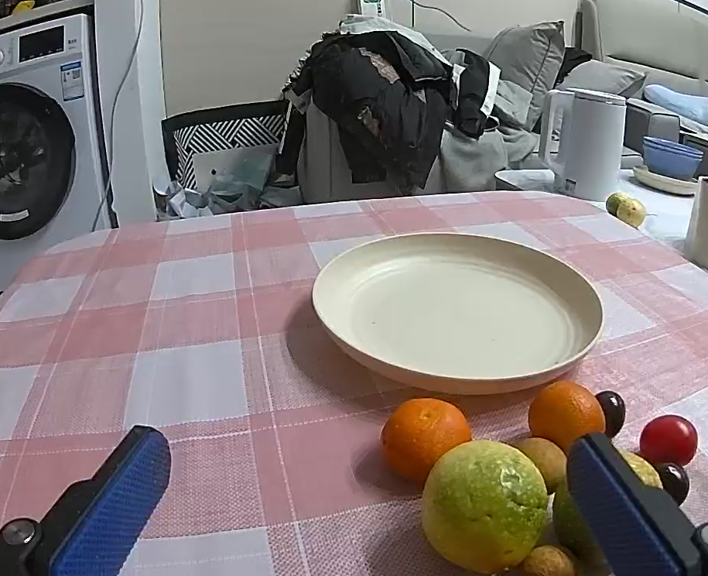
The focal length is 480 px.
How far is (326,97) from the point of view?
1.30 m

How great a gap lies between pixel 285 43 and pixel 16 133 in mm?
1128

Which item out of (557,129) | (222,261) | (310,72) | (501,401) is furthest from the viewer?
(310,72)

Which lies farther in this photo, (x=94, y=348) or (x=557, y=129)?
(x=557, y=129)

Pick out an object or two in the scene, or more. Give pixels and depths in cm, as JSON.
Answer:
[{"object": "cream plate", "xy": [458, 320], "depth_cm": 36.9}]

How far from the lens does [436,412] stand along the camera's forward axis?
236 millimetres

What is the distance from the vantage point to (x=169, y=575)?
18.1 centimetres

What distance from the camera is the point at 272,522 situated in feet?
0.70

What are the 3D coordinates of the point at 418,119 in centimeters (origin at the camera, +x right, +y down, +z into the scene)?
(18.7, -49.2, 132.2)

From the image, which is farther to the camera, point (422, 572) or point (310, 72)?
point (310, 72)

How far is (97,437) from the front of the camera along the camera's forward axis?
0.851 feet

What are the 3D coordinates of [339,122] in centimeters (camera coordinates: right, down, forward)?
(-4.3, -46.8, 129.4)

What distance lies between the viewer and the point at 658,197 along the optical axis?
1077 mm

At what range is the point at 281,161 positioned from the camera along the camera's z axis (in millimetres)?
1838

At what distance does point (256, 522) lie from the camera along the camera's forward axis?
0.21 metres

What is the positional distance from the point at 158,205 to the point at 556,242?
59.29 inches

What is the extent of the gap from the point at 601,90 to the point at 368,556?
2.01 metres

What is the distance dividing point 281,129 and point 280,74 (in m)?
0.25
